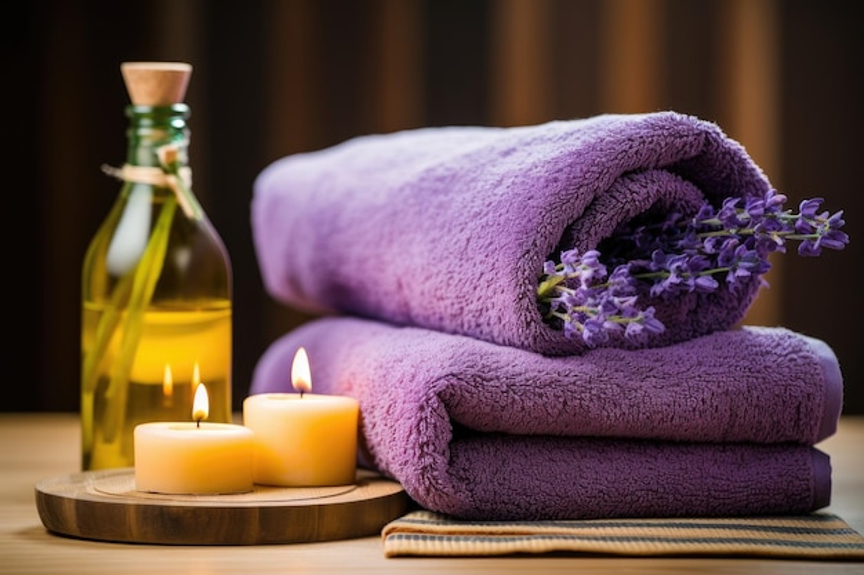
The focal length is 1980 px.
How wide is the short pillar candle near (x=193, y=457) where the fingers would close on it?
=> 5.5 centimeters
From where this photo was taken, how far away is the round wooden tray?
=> 91.5 centimeters
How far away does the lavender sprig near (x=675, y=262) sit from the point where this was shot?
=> 94.5 centimeters
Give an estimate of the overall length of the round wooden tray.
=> 17.2 centimeters
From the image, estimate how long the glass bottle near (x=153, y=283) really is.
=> 22.1 centimeters
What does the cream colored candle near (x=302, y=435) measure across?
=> 6.0 centimeters
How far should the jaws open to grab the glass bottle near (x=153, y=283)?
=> 8.2 centimeters
